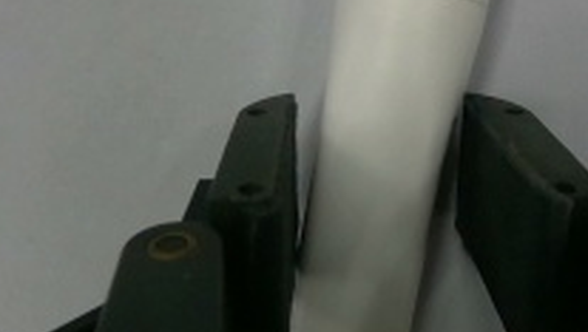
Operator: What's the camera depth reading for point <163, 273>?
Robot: Approximately 6.4 cm.
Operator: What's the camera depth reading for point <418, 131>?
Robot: Approximately 8.1 cm.
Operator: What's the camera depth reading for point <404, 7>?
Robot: Approximately 8.6 cm.
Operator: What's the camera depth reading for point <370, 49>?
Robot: Approximately 8.3 cm.
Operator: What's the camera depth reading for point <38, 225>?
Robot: Approximately 13.3 cm.
